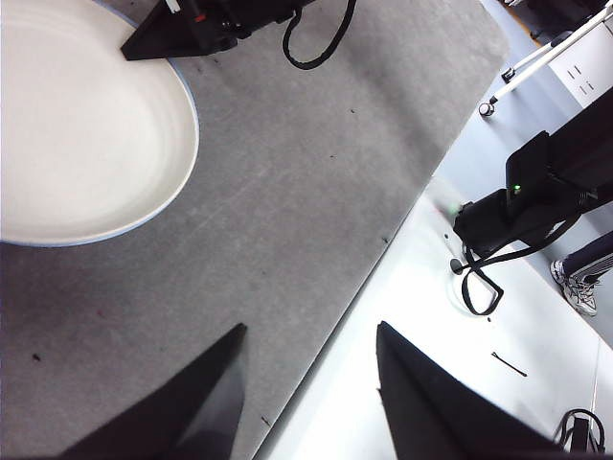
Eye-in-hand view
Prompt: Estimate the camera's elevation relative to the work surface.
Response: 31.8 cm

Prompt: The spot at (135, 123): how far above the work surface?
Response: 3.3 cm

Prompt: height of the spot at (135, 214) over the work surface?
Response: 4.1 cm

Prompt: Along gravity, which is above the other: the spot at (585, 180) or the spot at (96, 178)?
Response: the spot at (585, 180)

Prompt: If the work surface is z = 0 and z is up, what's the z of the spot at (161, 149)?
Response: 3.6 cm

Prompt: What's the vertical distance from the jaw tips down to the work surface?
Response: 21.3 cm

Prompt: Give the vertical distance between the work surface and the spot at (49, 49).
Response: 3.7 cm

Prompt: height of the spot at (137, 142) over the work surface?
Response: 3.2 cm

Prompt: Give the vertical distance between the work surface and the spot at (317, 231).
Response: 0.0 cm

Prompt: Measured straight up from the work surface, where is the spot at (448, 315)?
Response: 0.0 cm

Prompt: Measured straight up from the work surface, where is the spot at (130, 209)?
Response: 3.9 cm

